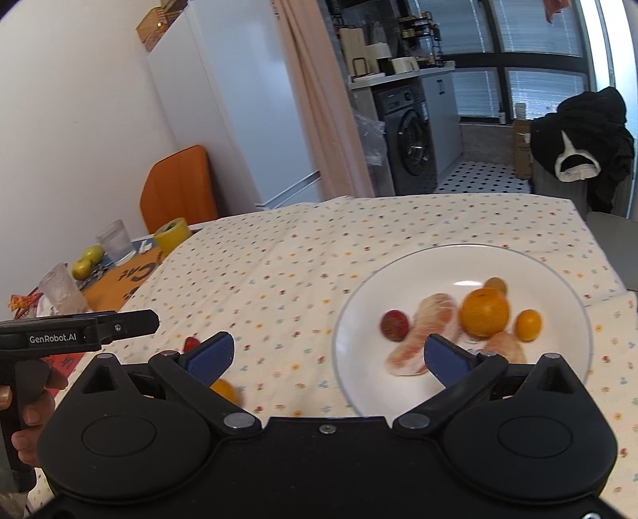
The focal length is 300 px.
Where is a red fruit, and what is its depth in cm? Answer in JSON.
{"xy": [395, 323], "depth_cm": 23.9}
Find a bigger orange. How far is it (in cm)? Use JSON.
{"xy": [483, 314], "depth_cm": 20.7}
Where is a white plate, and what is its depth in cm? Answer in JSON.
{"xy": [455, 271], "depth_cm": 27.0}
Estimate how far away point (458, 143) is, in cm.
229.5
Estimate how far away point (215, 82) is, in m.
0.820
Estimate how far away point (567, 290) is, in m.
0.187
